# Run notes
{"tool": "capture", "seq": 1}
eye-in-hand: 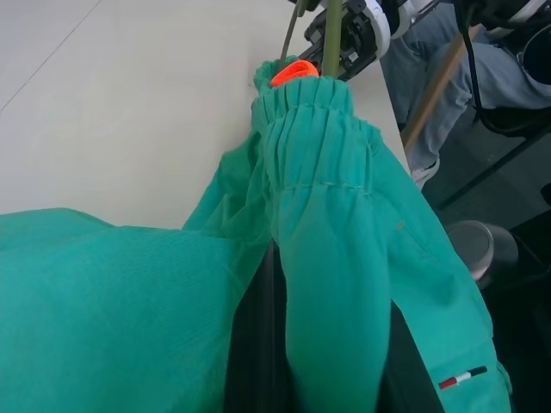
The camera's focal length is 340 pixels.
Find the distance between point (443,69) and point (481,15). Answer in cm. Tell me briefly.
Point (443,69) and point (481,15) are 57.2 cm apart.
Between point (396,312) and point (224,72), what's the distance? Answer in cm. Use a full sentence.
The actual distance between point (396,312) and point (224,72) is close to 37.9 cm.
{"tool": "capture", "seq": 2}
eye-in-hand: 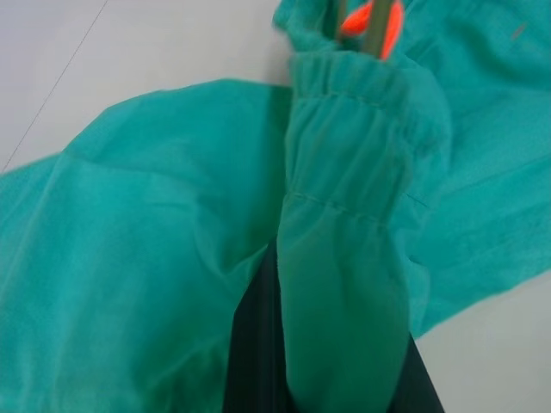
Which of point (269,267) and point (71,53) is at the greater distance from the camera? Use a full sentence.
Comparing how far point (269,267) and point (71,53) are from the camera, the farther is point (71,53).
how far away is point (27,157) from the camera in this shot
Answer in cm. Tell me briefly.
Point (27,157) has a depth from the camera of 23.5 cm.
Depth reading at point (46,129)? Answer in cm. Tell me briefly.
The distance from the camera to point (46,129) is 24.7 cm.
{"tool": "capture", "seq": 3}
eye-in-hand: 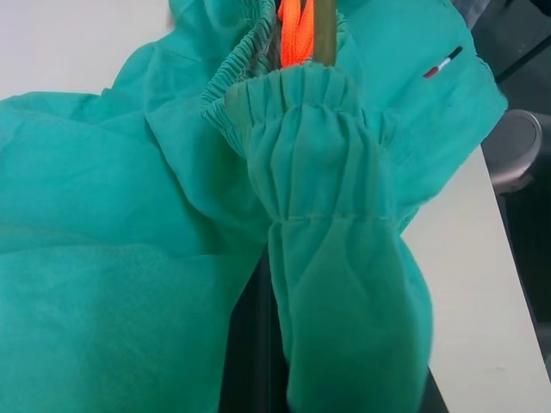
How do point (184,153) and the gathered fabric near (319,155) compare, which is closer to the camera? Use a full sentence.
Of point (184,153) and the gathered fabric near (319,155), the one in front from the camera's view is the gathered fabric near (319,155).
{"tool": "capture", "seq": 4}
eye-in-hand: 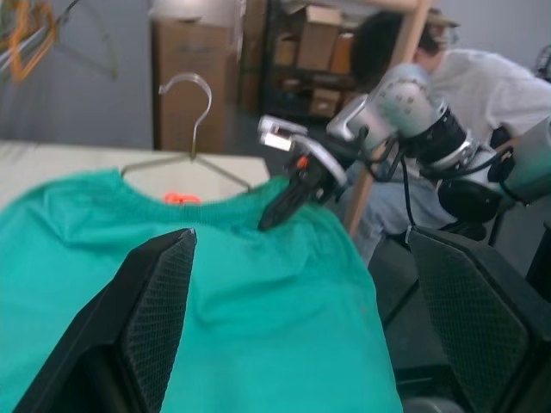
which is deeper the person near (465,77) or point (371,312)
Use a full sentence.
Of the person near (465,77) and point (371,312), the more remote from the camera is the person near (465,77).
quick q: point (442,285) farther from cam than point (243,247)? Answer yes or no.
No.
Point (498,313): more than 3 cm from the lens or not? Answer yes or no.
Yes.
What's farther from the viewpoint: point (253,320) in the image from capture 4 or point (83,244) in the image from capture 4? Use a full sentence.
Ranking point (253,320) in the image from capture 4 and point (83,244) in the image from capture 4 by depth, the farther comes out as point (83,244) in the image from capture 4.
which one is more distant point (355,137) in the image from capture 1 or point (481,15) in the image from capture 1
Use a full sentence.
Of point (355,137) in the image from capture 1 and point (481,15) in the image from capture 1, the one farther from the camera is point (481,15) in the image from capture 1.
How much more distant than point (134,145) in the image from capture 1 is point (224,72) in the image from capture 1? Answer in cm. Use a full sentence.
Along the optical axis, point (224,72) in the image from capture 1 is offset behind point (134,145) in the image from capture 1 by 9.0 cm.
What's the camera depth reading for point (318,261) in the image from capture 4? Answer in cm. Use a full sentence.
The estimated depth of point (318,261) in the image from capture 4 from the camera is 36.7 cm.
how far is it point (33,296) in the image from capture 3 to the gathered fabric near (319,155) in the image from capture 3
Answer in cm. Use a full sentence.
A string stretched from point (33,296) in the image from capture 3 to the gathered fabric near (319,155) in the image from capture 3 would measure 11.3 cm.
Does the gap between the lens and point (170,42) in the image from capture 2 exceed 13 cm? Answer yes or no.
Yes.
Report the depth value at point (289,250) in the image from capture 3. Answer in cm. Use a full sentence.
The distance between the lens and point (289,250) in the image from capture 3 is 6.6 cm.
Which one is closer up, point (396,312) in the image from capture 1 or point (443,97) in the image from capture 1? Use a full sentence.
Checking point (396,312) in the image from capture 1 against point (443,97) in the image from capture 1, the one with less depth is point (396,312) in the image from capture 1.
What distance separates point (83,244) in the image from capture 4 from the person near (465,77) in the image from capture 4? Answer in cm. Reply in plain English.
Straight-line distance, point (83,244) in the image from capture 4 to the person near (465,77) in the image from capture 4: 106.1 cm.
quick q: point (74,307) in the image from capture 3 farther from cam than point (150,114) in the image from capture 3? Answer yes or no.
No.
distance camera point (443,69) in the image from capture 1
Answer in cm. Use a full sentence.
Seen from the camera, point (443,69) in the image from capture 1 lies at a depth of 82.3 cm.
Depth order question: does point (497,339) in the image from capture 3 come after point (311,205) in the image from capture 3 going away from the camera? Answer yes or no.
Yes.
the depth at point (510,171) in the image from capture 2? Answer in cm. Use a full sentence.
In camera coordinates, point (510,171) in the image from capture 2 has a depth of 15.3 cm.
